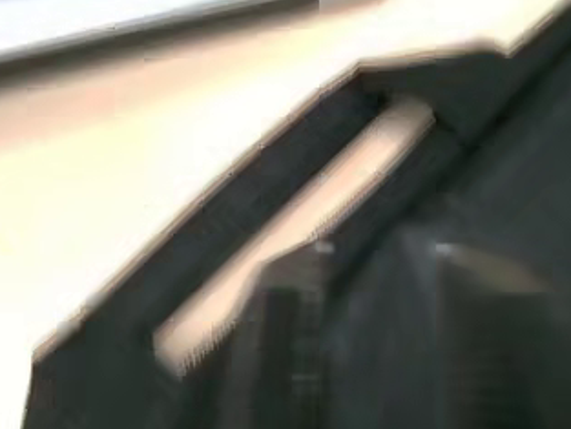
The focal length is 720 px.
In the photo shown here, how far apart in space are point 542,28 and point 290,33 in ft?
0.273

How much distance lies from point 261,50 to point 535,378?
7.13 inches

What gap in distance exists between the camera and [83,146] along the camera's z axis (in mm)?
209

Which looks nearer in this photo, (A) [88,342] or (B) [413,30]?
(A) [88,342]

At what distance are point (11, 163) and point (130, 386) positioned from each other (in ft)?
0.241

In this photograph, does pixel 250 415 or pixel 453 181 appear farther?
pixel 453 181

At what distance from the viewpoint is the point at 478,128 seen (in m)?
0.204

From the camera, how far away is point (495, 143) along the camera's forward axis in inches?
7.90

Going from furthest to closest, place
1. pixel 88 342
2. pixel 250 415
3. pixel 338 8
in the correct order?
pixel 338 8 > pixel 88 342 > pixel 250 415

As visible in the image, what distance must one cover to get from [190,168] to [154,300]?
4.3 centimetres

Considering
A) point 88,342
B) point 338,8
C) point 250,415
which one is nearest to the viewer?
point 250,415

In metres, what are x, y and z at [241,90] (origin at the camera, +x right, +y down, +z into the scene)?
(-0.014, -0.039, 0.226)

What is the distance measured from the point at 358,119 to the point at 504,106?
0.144ft

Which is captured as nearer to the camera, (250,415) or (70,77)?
(250,415)

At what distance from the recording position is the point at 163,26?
22.8 centimetres

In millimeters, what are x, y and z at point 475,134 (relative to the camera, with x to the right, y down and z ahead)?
(54, -23, 202)

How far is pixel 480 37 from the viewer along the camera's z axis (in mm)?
253

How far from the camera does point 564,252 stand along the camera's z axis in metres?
0.185

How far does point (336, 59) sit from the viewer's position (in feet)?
0.781

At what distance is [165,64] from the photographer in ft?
0.740

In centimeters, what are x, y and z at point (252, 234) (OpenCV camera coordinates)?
(-0.9, 0.6, 20.1)

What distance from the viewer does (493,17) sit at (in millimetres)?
258
